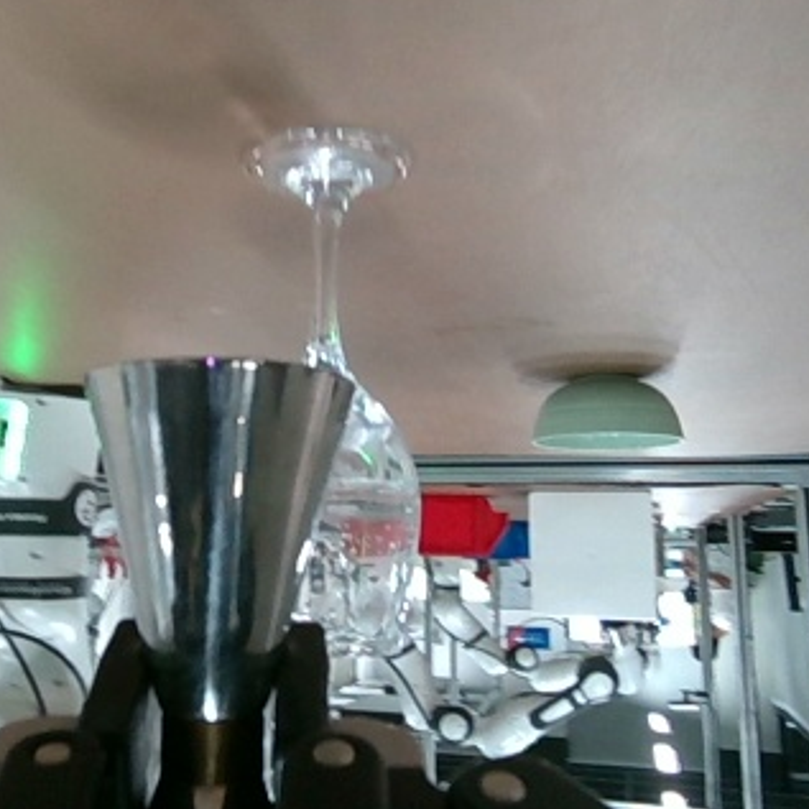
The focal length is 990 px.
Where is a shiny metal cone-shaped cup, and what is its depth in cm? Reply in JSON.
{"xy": [215, 445], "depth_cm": 13.3}
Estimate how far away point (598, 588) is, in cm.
217.9
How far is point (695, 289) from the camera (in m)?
0.597
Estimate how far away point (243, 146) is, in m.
0.402
